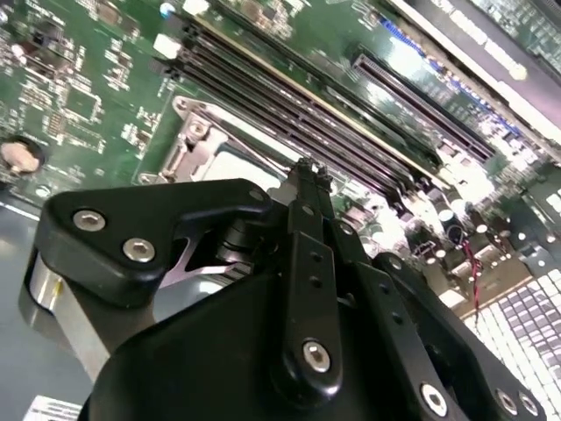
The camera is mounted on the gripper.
In this image, the depth of pixel (87,332) is roughly 7cm.
In this image, the depth of pixel (244,140) is roughly 18cm.
In this image, the depth of pixel (309,42) is roughly 16cm.
